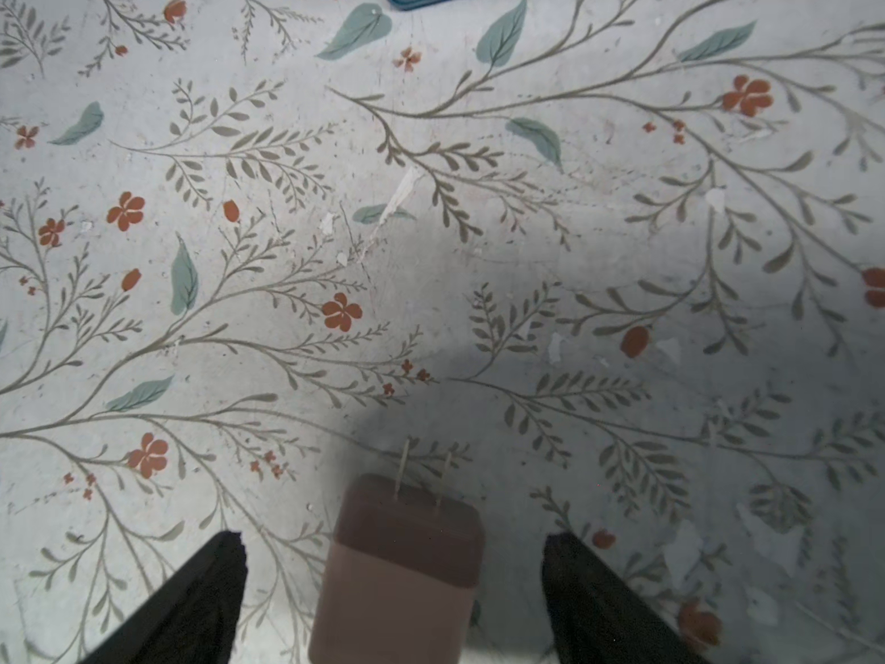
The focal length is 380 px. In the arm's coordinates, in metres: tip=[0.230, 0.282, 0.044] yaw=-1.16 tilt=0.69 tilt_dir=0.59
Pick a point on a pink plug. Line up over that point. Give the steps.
Pink plug: pixel (400, 585)
Going straight down, the gripper lands at: (409, 542)
Error right in the image ≈ -0.002 m
Error up in the image ≈ -0.010 m
Image right, in the arm's axes = (cos(yaw), sin(yaw)) = (cos(-1.16), sin(-1.16)) = (0.399, -0.917)
Image up, in the arm's axes = (-sin(yaw), cos(yaw)) = (0.917, 0.399)
Move = error right × image right + error up × image up = -0.002 × (0.399, -0.917) + (-0.010) × (0.917, 0.399) = (-0.010, -0.002) m
Goal = tip + move = (0.230, 0.282) + (-0.010, -0.002) = (0.220, 0.280) m
Length of the move = √((-0.010)² + (-0.002)²) = 0.010 m
Already lined up (within 0.02 m)? 0.010 < 0.02, so yes
